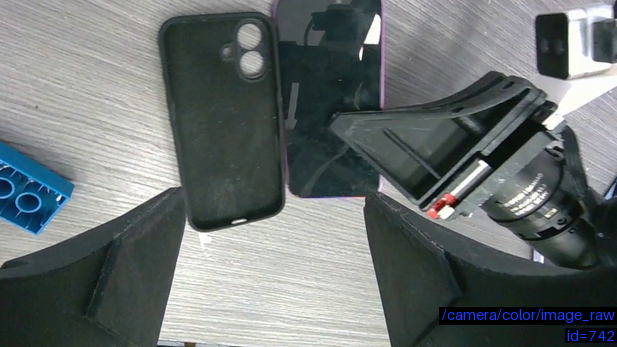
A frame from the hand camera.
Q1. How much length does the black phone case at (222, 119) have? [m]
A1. Roughly 0.154 metres

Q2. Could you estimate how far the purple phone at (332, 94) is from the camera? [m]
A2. Roughly 0.259 metres

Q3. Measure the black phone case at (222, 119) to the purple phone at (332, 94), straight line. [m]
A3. Roughly 0.079 metres

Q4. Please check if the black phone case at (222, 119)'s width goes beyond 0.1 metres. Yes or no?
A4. No

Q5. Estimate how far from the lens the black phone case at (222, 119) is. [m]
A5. Roughly 0.251 metres

